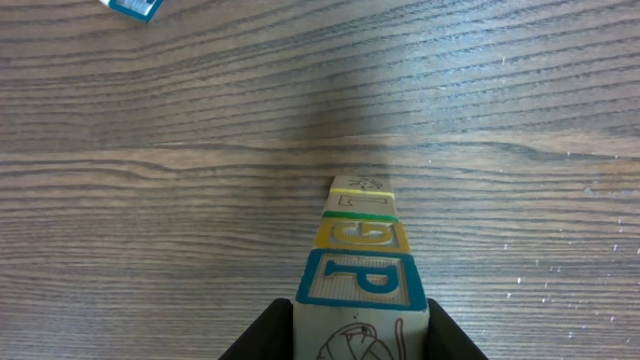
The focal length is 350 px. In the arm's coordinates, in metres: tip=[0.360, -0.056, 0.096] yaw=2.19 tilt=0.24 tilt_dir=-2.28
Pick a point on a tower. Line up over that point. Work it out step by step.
Tower: pixel (362, 278)
Going straight down, the gripper lands at: (342, 318)
Gap right in the picture ≈ 0.006 m
Gap up in the picture ≈ 0.014 m
Picture right, in the arm's axes = (cos(yaw), sin(yaw)) = (cos(2.19), sin(2.19)) = (-0.580, 0.814)
Picture up, in the arm's axes = (-sin(yaw), cos(yaw)) = (-0.814, -0.580)
Move = gap right · picture right + gap up · picture up = 0.006 · (-0.580, 0.814) + 0.014 · (-0.814, -0.580) = (-0.015, -0.003) m
Goal = tip + move = (0.360, -0.056) + (-0.015, -0.003) = (0.345, -0.059) m
Length of the move = √((-0.015)² + (-0.003)²) = 0.015 m
Lined up to begin with (within 0.02 m)? 0.015 < 0.02, so yes
